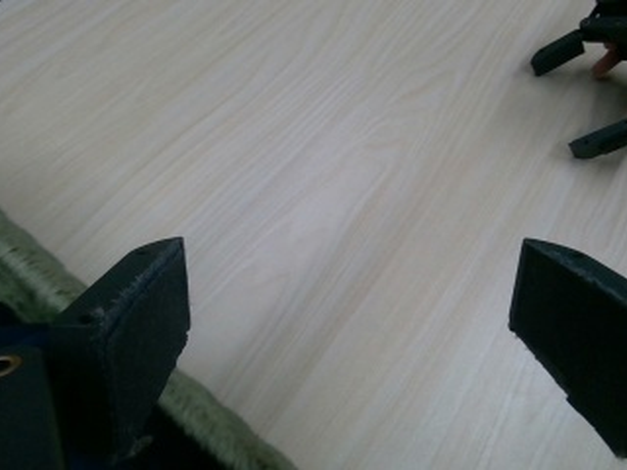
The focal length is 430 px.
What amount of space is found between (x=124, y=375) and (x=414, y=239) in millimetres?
250

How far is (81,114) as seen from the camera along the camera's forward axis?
1.061ft

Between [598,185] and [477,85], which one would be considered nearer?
[598,185]

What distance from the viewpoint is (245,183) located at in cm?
30.6

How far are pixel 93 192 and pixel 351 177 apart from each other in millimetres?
184

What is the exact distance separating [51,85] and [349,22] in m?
0.26

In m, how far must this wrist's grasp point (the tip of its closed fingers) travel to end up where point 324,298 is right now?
0.16

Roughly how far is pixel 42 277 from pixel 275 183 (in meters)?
0.18

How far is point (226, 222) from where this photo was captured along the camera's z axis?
29.0cm

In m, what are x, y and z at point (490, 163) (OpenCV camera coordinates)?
(0.138, -0.056, 0.331)

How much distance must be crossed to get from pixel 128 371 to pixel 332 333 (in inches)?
7.95

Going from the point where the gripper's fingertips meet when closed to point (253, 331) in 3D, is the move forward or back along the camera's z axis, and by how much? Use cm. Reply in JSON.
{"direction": "forward", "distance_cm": 14.6}

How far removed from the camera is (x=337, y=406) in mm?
243

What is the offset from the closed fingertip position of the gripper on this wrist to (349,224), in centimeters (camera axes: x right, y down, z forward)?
(1.5, -1.4, 18.4)

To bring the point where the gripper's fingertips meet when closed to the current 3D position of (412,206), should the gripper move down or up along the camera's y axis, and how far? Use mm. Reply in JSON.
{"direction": "up", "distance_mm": 27}

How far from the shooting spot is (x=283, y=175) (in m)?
0.31

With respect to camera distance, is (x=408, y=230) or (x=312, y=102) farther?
(x=312, y=102)

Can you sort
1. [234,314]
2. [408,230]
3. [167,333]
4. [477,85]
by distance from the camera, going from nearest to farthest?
[167,333] < [234,314] < [408,230] < [477,85]

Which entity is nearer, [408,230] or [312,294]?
[312,294]

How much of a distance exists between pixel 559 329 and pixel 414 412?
0.18 meters

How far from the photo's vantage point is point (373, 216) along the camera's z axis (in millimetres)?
301

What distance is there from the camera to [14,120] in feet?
1.04

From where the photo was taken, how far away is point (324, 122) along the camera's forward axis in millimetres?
336

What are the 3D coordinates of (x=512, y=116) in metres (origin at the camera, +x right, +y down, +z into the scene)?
(0.167, -0.100, 0.356)

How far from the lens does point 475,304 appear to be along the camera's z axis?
277 mm

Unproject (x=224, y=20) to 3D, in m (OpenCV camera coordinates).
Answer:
(-0.081, -0.195, 0.382)

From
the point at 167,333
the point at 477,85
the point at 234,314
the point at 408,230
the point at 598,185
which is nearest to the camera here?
the point at 167,333
